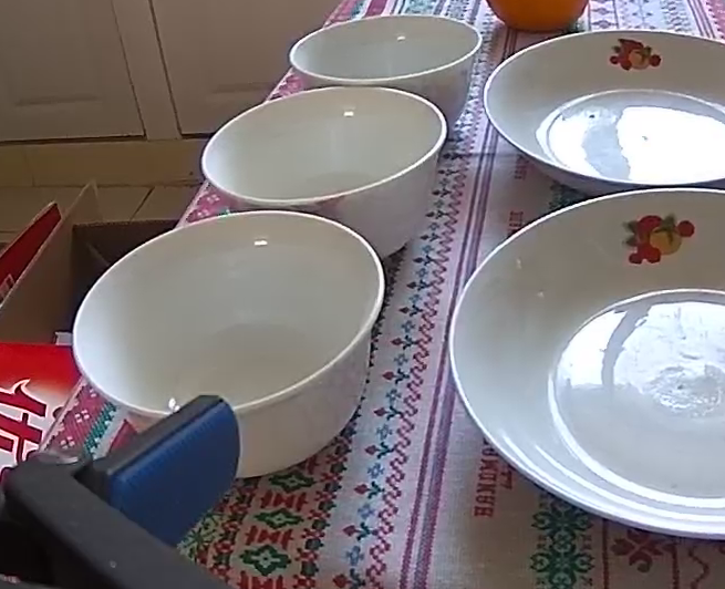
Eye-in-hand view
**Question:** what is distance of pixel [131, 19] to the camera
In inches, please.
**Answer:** 54.0

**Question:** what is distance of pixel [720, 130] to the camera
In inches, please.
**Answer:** 16.3

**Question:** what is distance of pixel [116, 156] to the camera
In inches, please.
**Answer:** 61.4

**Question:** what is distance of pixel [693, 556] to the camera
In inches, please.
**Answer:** 8.9

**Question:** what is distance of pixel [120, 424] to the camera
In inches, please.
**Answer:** 11.9

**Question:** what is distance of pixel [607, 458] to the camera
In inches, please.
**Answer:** 10.1

